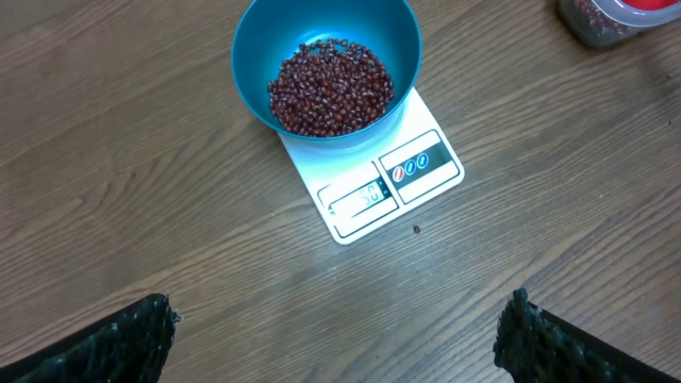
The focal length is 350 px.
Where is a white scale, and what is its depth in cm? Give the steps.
Position in the image: (375, 177)
Opposite edges: (310, 192), (438, 125)
Size in the image = sqrt((438 - 310)^2 + (192 - 125)^2) = 144 px
Physical size: about 15.2 cm
Distance = focal length * physical size / size in the image = 350 * 15.2 / 144 = 36.9 cm
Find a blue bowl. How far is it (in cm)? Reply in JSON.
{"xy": [282, 22], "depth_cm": 34.9}
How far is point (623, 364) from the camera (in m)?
0.060
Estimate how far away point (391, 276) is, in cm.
35.7
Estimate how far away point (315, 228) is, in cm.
37.3
